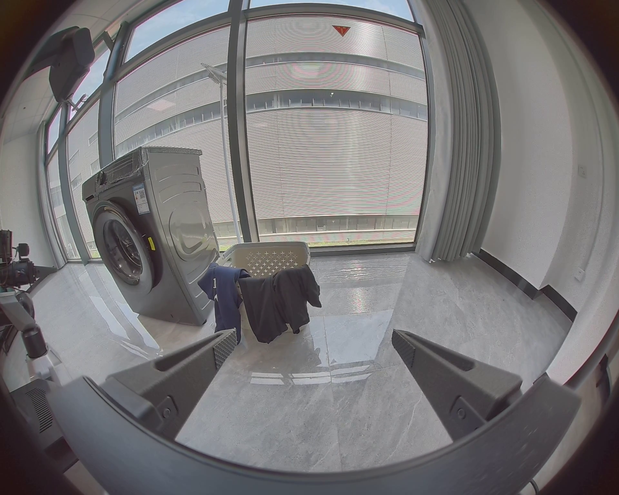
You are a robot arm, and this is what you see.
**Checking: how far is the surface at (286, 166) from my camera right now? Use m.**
1.144 meters

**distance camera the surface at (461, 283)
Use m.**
0.921 meters

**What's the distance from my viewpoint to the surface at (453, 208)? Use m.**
0.986 meters

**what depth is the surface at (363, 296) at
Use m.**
0.921 meters

